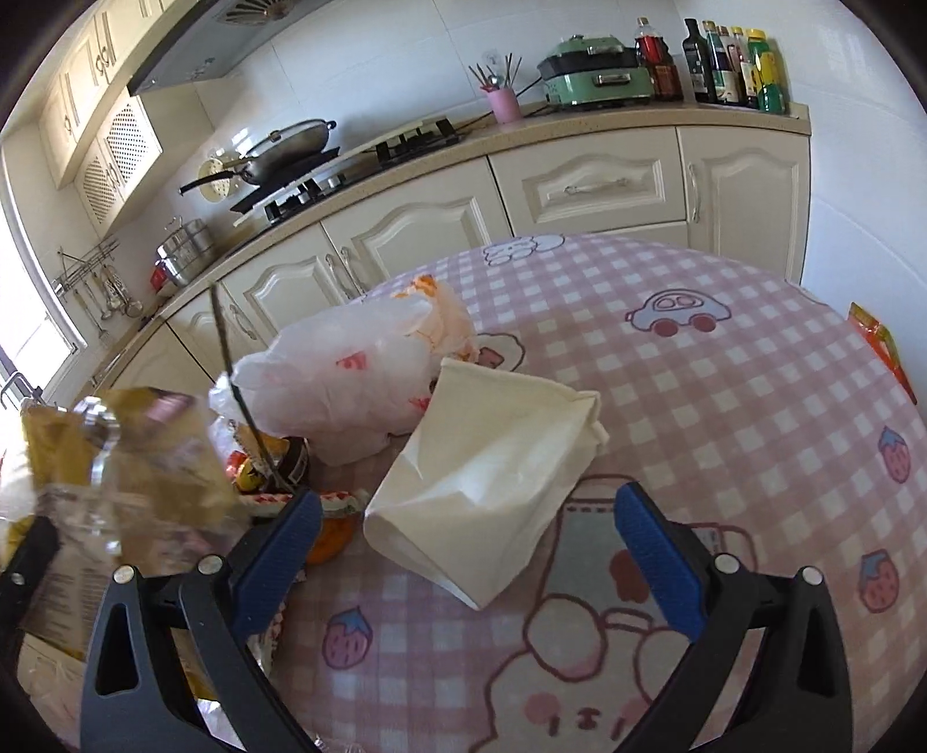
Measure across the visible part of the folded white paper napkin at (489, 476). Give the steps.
Real size ≈ 6.1 cm
Endpoints: (411, 435), (557, 512)
Apparent size = √((557 - 411)² + (512 - 435)²) = 165 px
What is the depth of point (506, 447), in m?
0.12
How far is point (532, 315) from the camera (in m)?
0.24
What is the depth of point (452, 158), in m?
0.61
